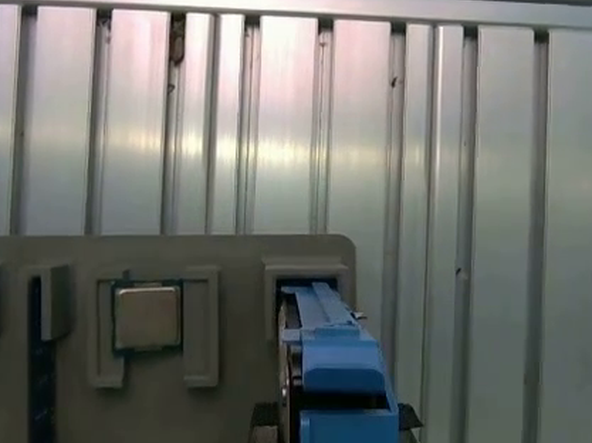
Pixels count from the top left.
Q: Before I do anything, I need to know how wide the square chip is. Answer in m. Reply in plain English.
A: The square chip has a width of 0.03 meters.
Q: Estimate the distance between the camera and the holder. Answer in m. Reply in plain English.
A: The holder has a depth from the camera of 0.28 meters.
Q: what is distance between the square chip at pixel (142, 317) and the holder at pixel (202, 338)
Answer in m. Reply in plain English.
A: The distance separating the square chip and the holder is roughly 0.03 meters.
